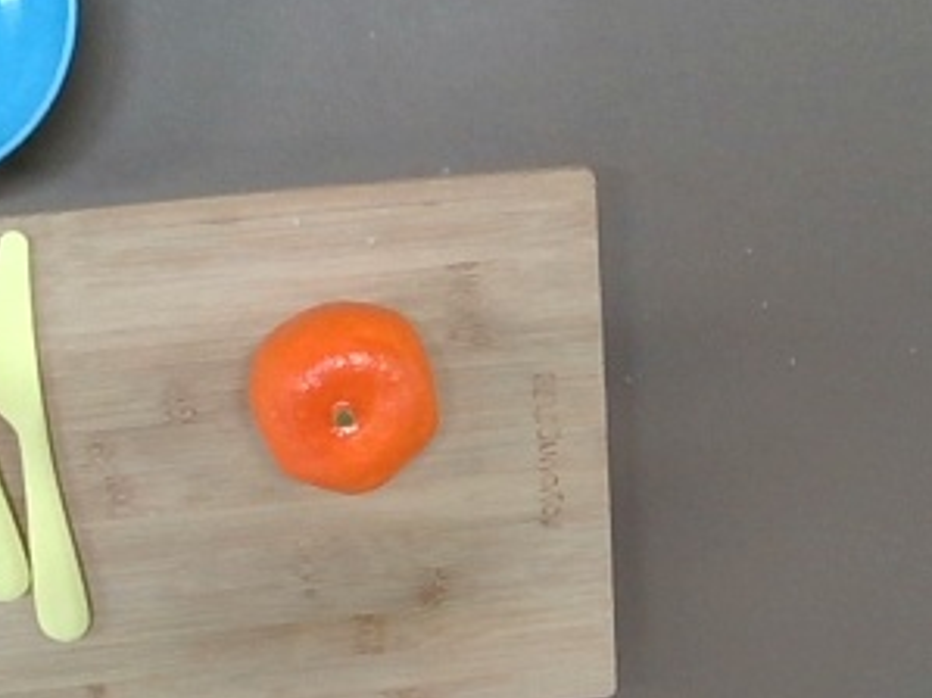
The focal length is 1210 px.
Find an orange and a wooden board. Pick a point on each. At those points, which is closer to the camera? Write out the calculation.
Orange: at (341, 384), depth ≈ 44.6 cm
Wooden board: at (263, 602), depth ≈ 52.5 cm
Compare the depths: 44.6 < 52.5
Answer: orange
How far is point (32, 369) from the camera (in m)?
0.489
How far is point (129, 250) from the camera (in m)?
0.483
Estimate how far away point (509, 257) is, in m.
0.496
